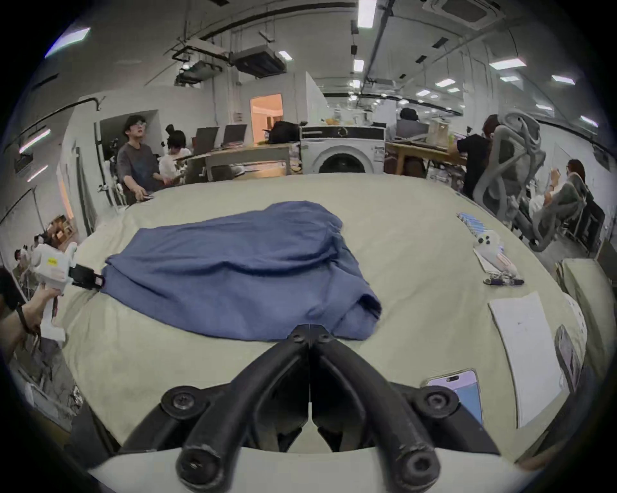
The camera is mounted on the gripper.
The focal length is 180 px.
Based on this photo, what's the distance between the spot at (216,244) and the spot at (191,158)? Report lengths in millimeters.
1208 mm.
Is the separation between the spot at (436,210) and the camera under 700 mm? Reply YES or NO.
YES.
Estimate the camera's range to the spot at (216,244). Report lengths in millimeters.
365 mm.
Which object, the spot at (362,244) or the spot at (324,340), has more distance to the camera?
The spot at (362,244).
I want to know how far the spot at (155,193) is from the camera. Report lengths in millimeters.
1019 mm.
